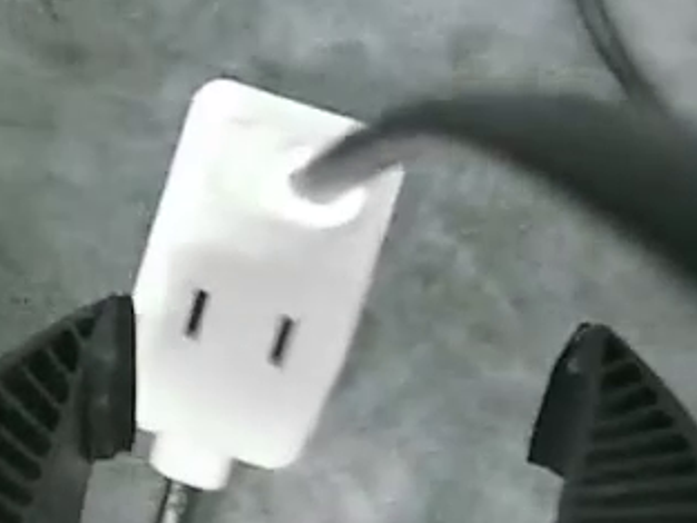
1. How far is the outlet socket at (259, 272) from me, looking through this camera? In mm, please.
I'd say 136 mm.
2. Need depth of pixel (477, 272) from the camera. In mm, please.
It's 155 mm away.
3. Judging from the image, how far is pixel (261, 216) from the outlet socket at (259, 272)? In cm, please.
Somewhere around 0.8 cm.
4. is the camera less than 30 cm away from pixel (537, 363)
Yep
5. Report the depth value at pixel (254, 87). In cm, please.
About 15.0 cm.
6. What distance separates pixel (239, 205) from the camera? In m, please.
Around 0.135 m.
